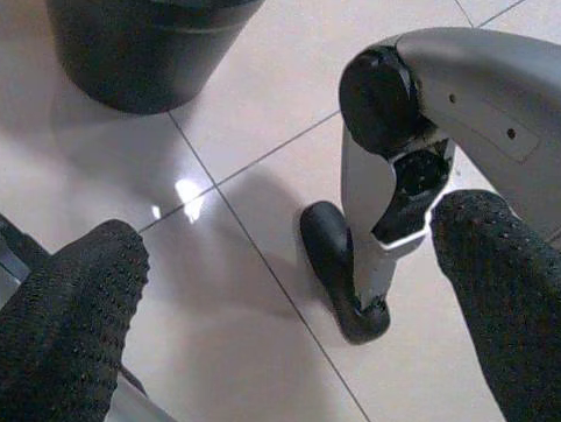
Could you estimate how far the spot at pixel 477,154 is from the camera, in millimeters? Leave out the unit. 281
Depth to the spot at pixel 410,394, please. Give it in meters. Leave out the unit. 0.645
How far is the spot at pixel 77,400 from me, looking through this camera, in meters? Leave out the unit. 0.067
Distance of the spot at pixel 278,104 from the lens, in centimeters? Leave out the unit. 67.5
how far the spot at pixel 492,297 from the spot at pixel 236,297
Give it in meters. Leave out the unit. 0.531
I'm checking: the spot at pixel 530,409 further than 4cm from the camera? Yes.
